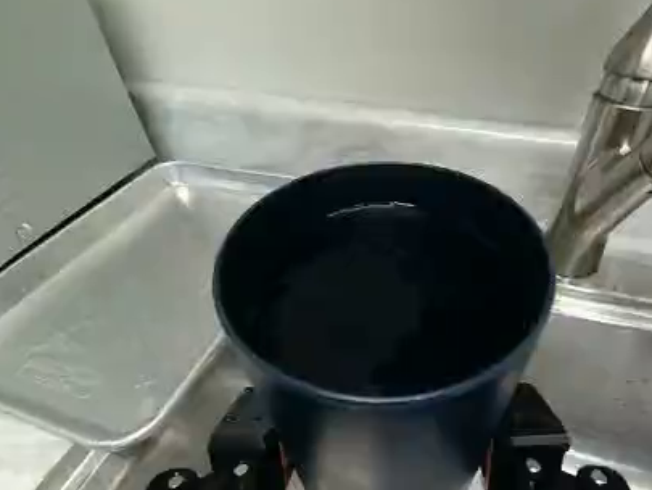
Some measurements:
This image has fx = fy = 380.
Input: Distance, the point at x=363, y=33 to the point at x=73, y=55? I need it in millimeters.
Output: approx. 269 millimeters
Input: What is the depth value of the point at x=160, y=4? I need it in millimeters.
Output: approx. 462 millimeters
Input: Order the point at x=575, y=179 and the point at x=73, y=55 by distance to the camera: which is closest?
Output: the point at x=575, y=179
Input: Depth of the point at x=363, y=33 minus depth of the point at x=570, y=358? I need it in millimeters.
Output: approx. 81 millimeters
